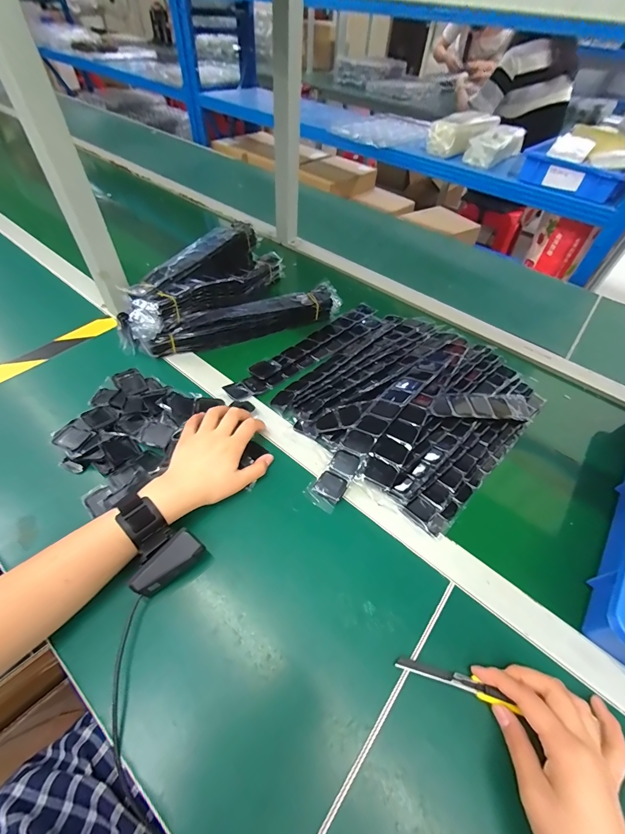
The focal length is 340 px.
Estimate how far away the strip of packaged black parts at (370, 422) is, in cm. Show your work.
Endpoints: (445, 352), (320, 507)
True size ≈ 28.4 cm
Size in the image = √((445 − 320)² + (507 − 352)²) = 199 px
Distance from the camera = focal length × true size / size in the image = 340 × 28.4 / 199 = 48.5 cm
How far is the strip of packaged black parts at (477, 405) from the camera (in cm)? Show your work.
Endpoints: (432, 403), (536, 409)
True size ≈ 15.4 cm
Size in the image = √((536 − 432)² + (409 − 403)²) = 104 px
Distance from the camera = focal length × true size / size in the image = 340 × 15.4 / 104 = 50.3 cm
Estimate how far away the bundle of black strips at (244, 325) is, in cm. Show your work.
Endpoints: (148, 344), (339, 299)
True size ≈ 34.5 cm
Size in the image = √((339 − 148)² + (344 − 299)²) = 196 px
Distance from the camera = focal length × true size / size in the image = 340 × 34.5 / 196 = 59.8 cm
